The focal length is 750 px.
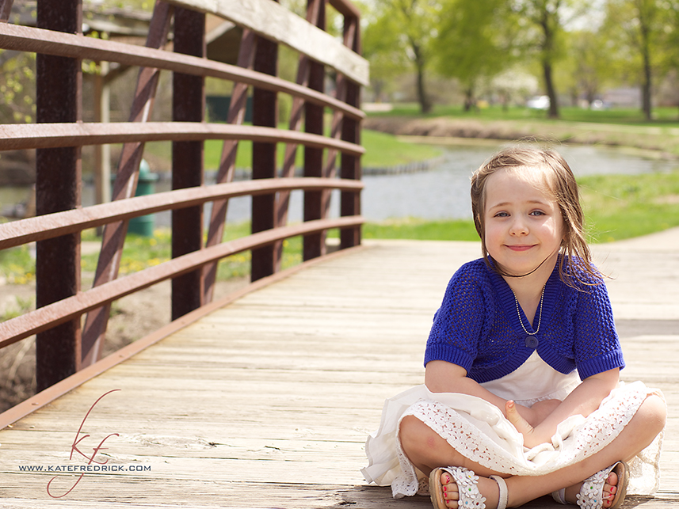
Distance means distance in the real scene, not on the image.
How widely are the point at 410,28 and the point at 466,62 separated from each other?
334 inches

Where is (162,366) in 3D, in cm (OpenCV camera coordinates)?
(-63, 40, 267)

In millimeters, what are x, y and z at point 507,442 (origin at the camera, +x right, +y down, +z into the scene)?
(355, 398, 1582)

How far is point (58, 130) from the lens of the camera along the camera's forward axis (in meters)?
2.17

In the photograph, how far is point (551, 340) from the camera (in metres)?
1.78

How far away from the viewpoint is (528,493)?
1.63 metres

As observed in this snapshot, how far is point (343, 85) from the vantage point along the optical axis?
5.90 meters

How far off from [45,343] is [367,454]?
4.16 ft

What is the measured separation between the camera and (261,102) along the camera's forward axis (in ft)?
14.0

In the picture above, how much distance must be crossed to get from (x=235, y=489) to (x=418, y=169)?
2498 cm

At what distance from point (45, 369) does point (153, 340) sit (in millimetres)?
520

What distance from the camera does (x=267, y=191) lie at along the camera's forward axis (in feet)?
13.1

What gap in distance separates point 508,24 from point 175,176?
40.2m

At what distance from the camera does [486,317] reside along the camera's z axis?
1.76 meters

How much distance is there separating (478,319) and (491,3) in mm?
40719

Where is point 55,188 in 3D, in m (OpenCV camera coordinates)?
(-0.90, -0.21, 2.38)

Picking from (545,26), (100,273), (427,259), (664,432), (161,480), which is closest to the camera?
(161,480)

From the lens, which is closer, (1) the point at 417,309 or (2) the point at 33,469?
(2) the point at 33,469

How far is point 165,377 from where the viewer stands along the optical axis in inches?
100

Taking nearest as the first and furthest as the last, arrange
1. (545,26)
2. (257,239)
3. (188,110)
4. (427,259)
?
(188,110), (257,239), (427,259), (545,26)

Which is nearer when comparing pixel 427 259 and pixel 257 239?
pixel 257 239

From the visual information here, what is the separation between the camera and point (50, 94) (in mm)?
2358

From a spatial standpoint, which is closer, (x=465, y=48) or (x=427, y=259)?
(x=427, y=259)
